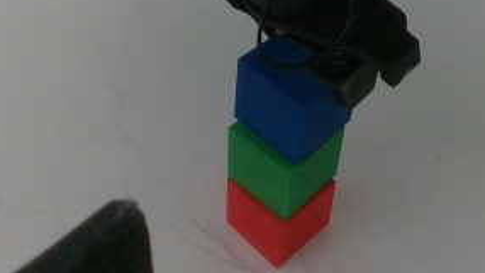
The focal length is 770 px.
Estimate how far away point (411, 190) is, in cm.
57.3
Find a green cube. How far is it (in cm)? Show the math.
Pixel: (284, 183)
Edges: (228, 169), (335, 176)
Span in pixels = sqrt((335 - 228)**2 + (176 - 169)**2) = 107 px
Physical span ~ 6.6 cm
Depth = focal length * physical span / span in pixels = 770 * 6.6 / 107 = 47.5 cm
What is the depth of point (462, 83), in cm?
65.8
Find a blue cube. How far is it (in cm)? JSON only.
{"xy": [290, 109], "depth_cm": 39.9}
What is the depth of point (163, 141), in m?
0.575
